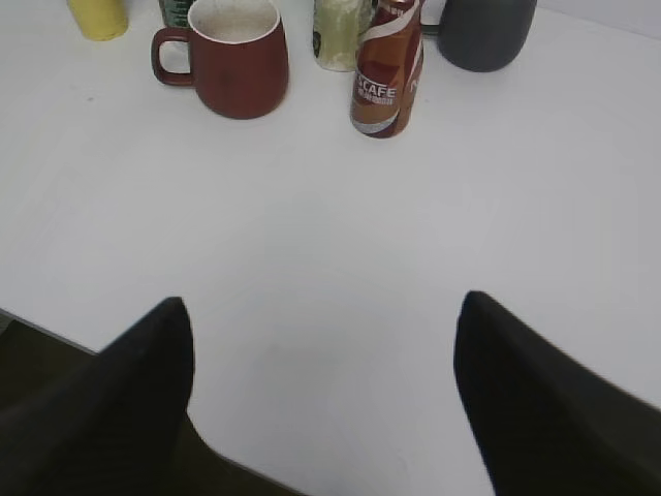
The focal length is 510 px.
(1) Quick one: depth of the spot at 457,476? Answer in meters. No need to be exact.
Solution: Around 0.31 m.
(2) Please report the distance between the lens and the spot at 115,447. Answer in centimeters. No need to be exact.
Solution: Around 8 cm.
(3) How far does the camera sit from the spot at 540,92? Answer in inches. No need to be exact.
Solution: Around 20 in.
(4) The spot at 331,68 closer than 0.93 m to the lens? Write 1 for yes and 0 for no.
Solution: 1
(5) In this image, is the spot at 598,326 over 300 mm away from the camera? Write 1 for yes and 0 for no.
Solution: 1
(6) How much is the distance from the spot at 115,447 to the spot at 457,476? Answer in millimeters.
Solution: Around 281 mm.
